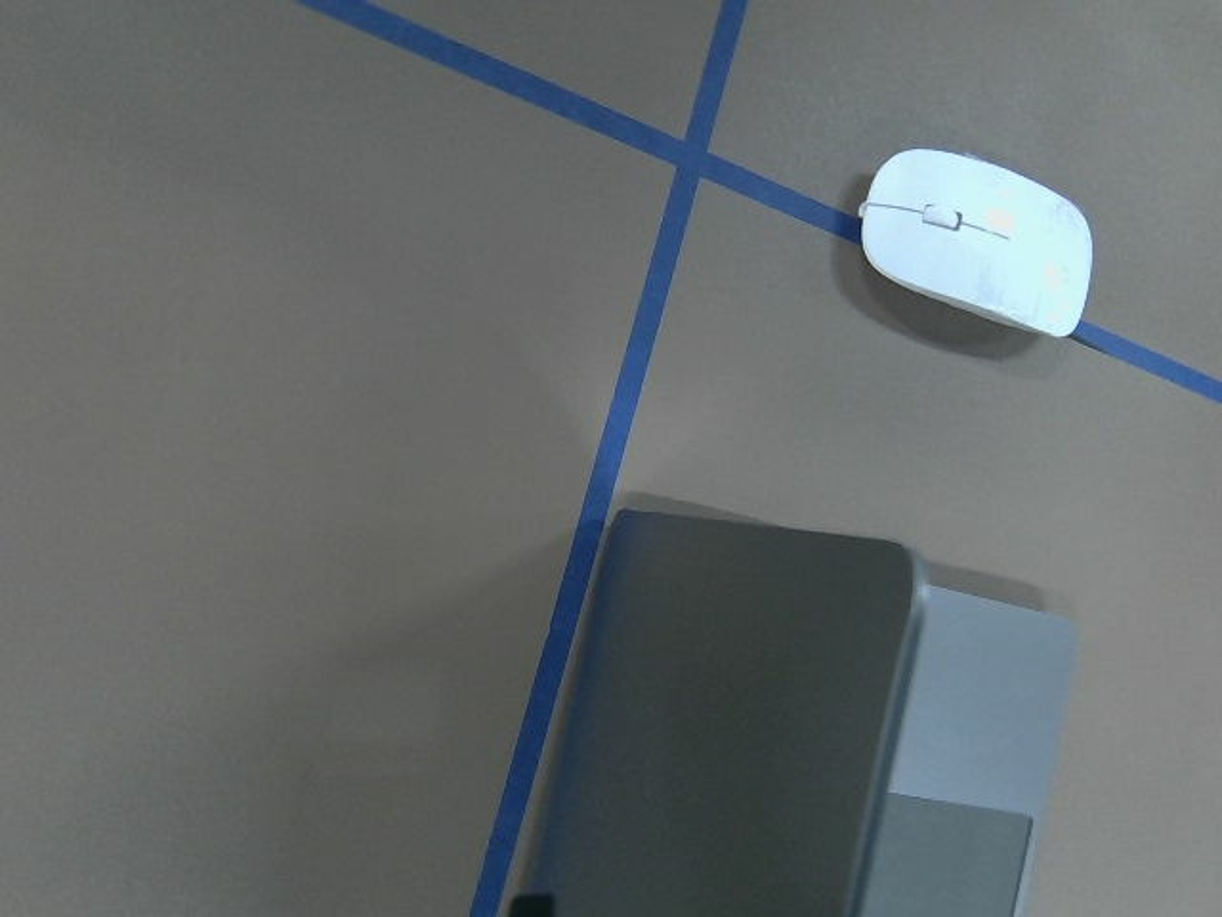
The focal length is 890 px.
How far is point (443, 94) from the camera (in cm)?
30.7
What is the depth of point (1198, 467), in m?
0.410
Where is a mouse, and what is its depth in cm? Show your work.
Location: (969, 234)
Edge pixels: (955, 304), (1005, 169)
Apparent span = sqrt((1005 - 955)^2 + (304 - 169)^2) = 144 px
True span ≈ 5.9 cm
Depth = focal length * true span / apparent span = 890 * 5.9 / 144 = 36.5 cm
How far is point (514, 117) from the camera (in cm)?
31.5
